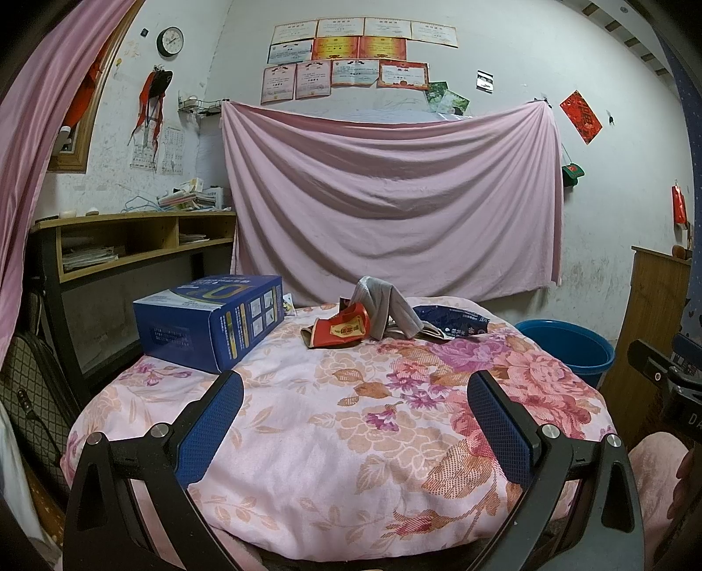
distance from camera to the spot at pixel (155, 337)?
Roughly 10.1 in.
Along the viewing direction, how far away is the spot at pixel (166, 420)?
The camera is 6.3 in from the spot at pixel (166, 420).
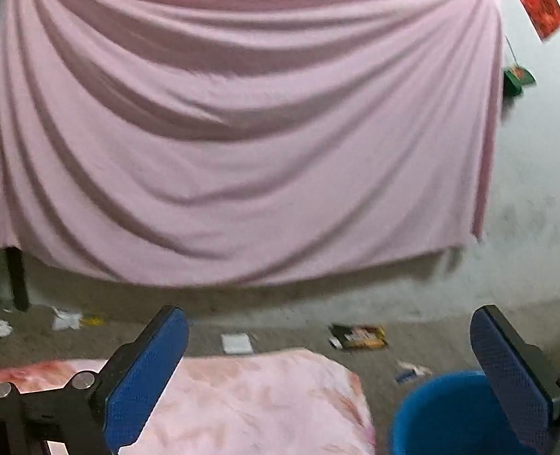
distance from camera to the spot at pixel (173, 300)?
Roughly 45.5 in.
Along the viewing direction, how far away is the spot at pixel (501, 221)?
The camera is 49.2 in from the spot at pixel (501, 221).
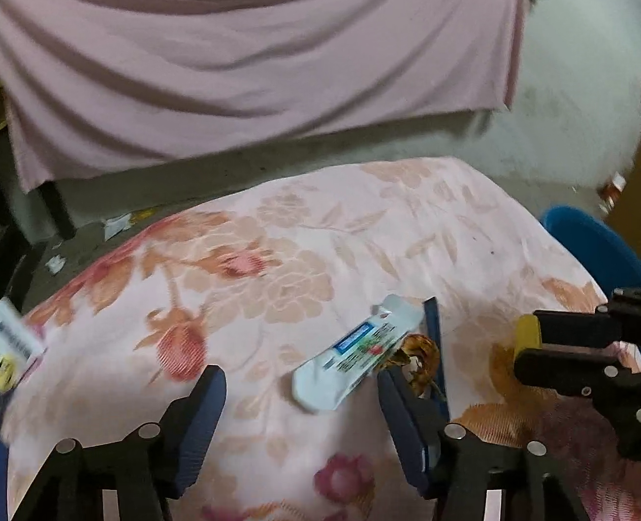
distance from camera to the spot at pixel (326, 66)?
Roughly 30.5 in.
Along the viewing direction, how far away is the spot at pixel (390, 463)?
The camera is 3.5 in from the spot at pixel (390, 463).
